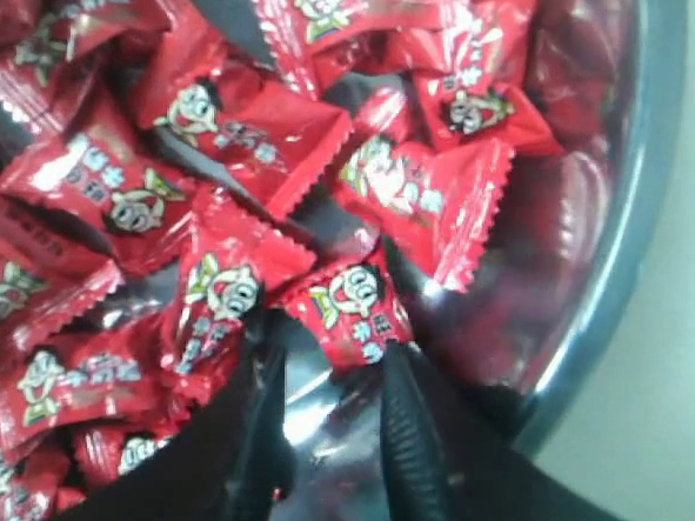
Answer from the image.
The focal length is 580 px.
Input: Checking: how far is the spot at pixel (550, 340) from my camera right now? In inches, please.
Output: About 4.2 in.
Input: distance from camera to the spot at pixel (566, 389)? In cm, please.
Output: About 10.6 cm.
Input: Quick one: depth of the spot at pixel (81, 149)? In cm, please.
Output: That's 11.2 cm.
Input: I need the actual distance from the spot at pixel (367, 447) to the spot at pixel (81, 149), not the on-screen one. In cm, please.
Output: Looks like 8.4 cm.
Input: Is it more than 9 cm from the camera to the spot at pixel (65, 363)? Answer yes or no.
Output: yes
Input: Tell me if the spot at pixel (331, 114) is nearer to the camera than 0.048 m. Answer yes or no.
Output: no
